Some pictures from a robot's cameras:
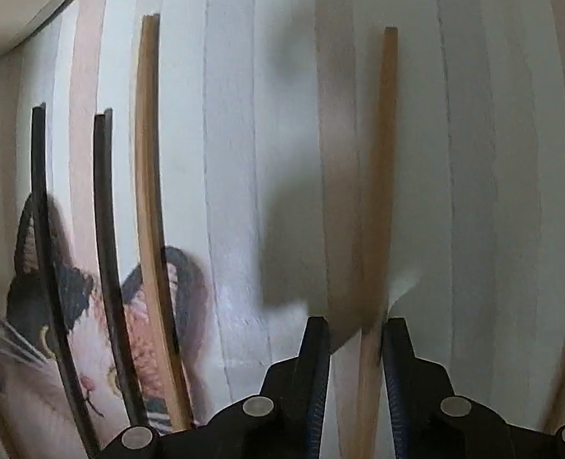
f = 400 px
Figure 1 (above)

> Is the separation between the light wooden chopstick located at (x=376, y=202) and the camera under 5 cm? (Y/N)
N
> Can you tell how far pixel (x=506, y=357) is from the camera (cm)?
11.2
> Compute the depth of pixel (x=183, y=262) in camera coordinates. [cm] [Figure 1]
12.7
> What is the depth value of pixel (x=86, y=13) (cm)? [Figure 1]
12.4
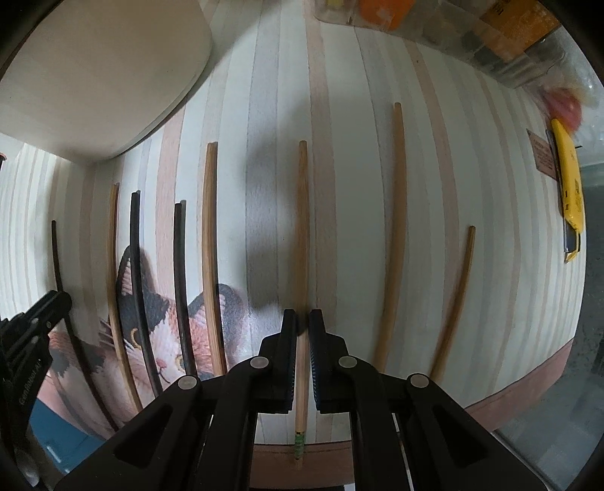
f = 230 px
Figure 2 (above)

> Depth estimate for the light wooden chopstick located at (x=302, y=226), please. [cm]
11.7
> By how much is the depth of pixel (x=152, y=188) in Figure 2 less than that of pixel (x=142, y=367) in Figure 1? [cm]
2.2
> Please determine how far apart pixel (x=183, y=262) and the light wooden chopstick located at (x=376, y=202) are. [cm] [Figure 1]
6.4
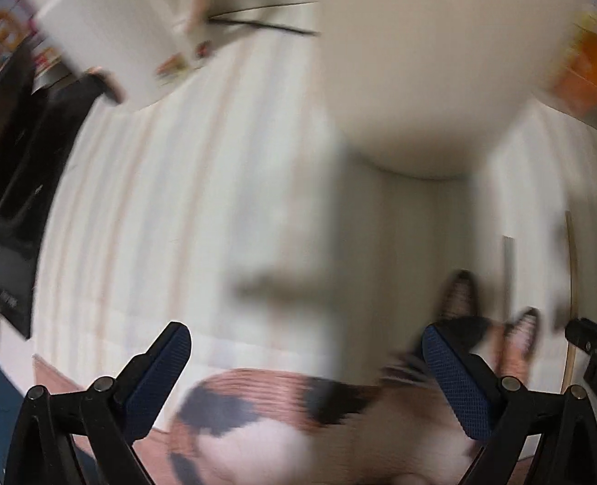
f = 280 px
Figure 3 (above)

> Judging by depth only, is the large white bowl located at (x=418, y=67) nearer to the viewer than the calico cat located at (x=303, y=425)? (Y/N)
Y
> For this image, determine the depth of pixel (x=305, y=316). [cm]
17.7
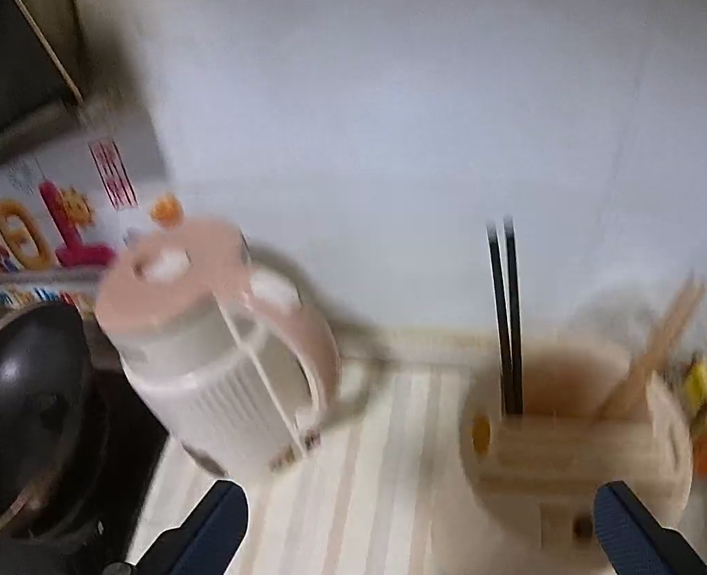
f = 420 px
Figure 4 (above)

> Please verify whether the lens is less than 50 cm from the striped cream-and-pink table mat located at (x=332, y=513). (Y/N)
Y
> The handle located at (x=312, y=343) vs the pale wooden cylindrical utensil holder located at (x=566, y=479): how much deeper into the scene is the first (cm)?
10.4
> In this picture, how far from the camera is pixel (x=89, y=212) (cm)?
42.3
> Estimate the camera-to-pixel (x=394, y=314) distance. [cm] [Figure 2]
12.1
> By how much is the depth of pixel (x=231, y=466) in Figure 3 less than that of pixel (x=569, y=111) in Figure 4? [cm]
10.2
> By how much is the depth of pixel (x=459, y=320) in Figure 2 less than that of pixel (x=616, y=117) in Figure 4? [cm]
12.4
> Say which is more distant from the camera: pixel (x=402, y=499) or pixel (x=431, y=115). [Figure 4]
pixel (x=402, y=499)
